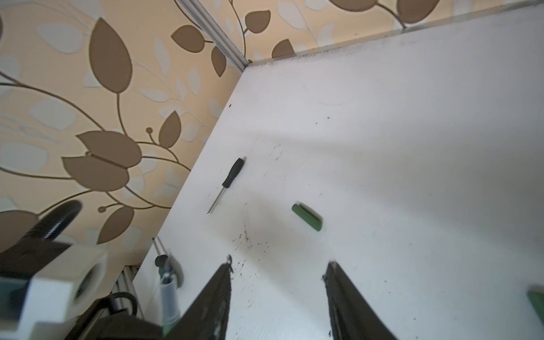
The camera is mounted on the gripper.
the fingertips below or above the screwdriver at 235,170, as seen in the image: below
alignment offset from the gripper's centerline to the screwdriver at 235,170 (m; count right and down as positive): [-0.10, 0.12]
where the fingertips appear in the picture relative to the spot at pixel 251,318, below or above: above
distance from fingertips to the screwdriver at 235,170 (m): 0.37
